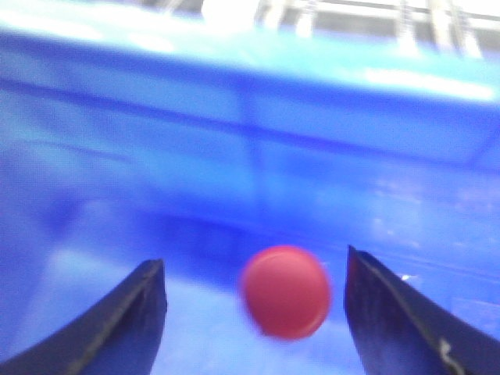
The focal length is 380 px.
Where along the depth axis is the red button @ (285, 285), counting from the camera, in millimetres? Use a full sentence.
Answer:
The red button @ (285, 285) has a depth from the camera of 174 mm.
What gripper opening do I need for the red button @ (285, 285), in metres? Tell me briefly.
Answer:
Edge to edge, the red button @ (285, 285) spans 0.038 m.
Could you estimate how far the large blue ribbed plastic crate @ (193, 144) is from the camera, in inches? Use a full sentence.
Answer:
From the viewpoint of this photo, the large blue ribbed plastic crate @ (193, 144) is 6.7 in away.
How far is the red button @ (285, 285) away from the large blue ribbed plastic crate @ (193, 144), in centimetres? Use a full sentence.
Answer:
The large blue ribbed plastic crate @ (193, 144) lies at a distance from the red button @ (285, 285) of about 7.6 cm.
